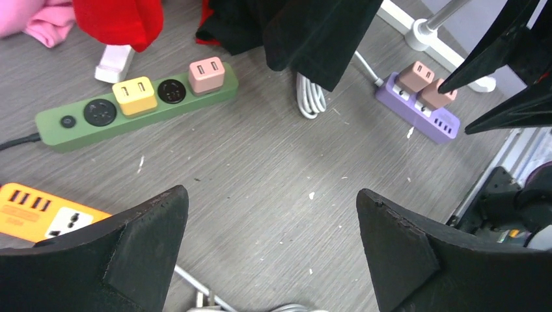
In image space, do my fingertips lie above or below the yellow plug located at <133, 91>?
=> Below
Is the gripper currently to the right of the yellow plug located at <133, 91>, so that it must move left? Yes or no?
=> Yes
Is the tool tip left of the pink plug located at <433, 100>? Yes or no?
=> Yes
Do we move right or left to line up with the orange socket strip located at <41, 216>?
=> Left
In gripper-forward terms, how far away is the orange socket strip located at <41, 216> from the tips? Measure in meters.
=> Around 0.059 meters
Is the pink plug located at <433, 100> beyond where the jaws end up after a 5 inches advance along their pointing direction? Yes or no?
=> Yes
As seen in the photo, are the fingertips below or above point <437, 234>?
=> Above
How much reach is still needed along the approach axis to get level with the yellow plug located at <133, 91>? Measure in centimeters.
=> Around 17.4 centimeters
